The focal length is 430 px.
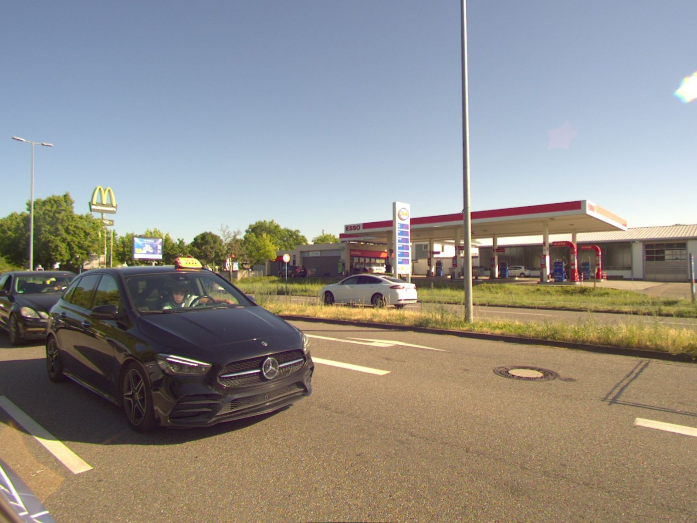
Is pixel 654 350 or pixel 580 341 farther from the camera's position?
pixel 580 341

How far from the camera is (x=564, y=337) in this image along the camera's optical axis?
8.04 m

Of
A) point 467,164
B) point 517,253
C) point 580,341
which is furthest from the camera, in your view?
point 517,253

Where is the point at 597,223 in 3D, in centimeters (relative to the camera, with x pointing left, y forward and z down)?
(-2170, 3791, -320)

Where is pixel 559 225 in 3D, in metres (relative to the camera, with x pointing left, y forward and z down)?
(-18.88, 38.86, -3.16)

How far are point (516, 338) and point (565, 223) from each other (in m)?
33.3

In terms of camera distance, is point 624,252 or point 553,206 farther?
point 624,252

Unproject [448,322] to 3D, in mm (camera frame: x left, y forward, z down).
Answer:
(-2290, 9949, 1353)

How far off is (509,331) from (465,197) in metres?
3.03

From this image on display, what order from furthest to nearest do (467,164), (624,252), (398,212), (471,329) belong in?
(624,252)
(398,212)
(467,164)
(471,329)

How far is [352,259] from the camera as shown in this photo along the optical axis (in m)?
61.7

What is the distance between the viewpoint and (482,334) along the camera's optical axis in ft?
29.0

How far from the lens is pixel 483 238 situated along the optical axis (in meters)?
52.1

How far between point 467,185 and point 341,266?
4431cm

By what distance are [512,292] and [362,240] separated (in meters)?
25.0

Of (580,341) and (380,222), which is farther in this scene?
(380,222)

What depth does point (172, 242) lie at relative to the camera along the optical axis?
6841 cm

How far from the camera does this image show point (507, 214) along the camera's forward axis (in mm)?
34408

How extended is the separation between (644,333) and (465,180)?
4.51m

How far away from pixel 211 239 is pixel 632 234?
60.4m

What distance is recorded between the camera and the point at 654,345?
7.15m

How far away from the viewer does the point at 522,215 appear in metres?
33.6

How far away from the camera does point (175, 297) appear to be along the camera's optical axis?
5872 mm
